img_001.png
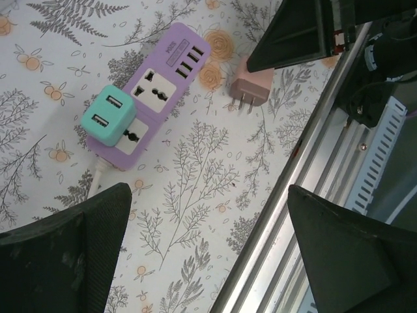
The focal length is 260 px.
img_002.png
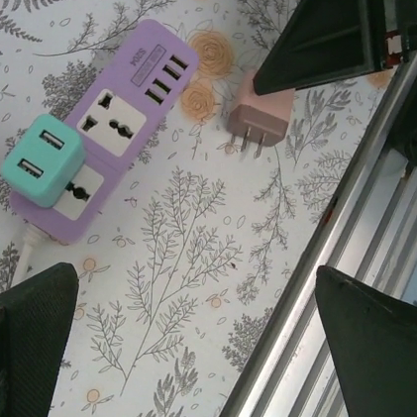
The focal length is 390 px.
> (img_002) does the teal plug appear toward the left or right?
left
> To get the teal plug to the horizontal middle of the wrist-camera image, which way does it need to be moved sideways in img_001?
right
